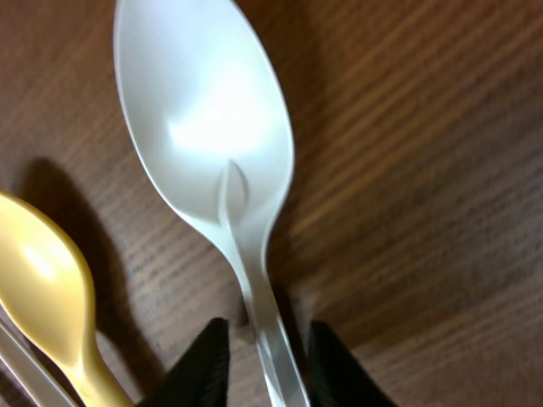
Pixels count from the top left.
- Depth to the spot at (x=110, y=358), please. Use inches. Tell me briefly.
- The estimated depth of the spot at (x=110, y=358) from the camera is 4 in.
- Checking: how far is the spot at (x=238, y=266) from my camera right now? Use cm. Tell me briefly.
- From the lens, the spot at (x=238, y=266) is about 10 cm away.
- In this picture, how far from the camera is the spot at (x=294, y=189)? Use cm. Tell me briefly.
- The z-distance from the camera to the spot at (x=294, y=189) is 9 cm.
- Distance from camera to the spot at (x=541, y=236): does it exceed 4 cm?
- yep
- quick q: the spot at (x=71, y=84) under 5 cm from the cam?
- nope
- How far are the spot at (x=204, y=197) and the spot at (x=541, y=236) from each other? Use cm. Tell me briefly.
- The real-world distance between the spot at (x=204, y=197) and the spot at (x=541, y=236) is approximately 8 cm.
